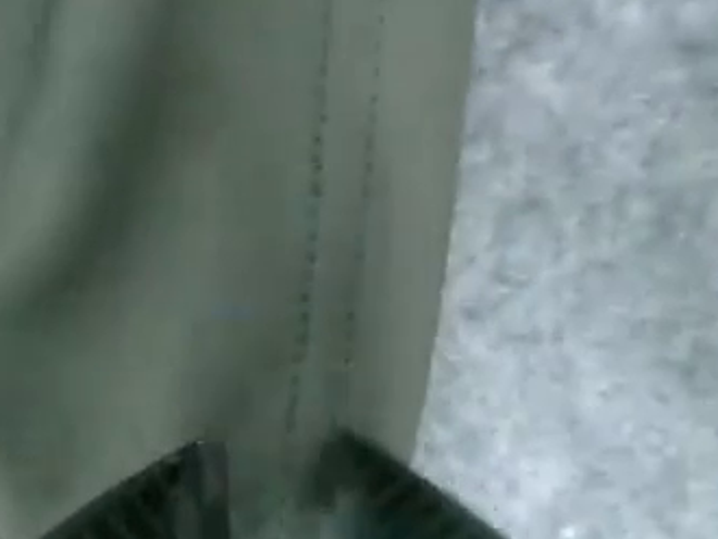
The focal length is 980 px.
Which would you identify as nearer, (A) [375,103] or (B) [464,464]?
(A) [375,103]

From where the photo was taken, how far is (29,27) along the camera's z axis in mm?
107

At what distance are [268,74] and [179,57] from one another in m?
0.01

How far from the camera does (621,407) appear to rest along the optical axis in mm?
132

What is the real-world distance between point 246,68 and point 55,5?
0.02 m

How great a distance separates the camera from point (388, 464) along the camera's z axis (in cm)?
12.1

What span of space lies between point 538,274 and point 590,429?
0.078 feet

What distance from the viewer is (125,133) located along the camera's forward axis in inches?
4.36

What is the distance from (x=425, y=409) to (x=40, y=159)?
5.9cm

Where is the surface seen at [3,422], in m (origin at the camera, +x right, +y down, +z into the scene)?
(-0.046, 0.020, 0.122)

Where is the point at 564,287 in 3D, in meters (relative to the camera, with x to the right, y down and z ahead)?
(0.026, 0.002, 0.126)

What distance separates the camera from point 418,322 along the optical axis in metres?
0.12

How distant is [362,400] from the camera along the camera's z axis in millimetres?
123

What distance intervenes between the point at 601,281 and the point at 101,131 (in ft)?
0.21

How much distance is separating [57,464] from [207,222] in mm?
39

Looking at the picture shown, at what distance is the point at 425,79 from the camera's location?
4.37 inches

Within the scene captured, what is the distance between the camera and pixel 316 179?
0.11m

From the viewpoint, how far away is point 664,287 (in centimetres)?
12.7

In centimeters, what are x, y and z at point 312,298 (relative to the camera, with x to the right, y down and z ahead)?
(-0.6, 0.4, 11.8)

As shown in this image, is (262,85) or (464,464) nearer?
(262,85)
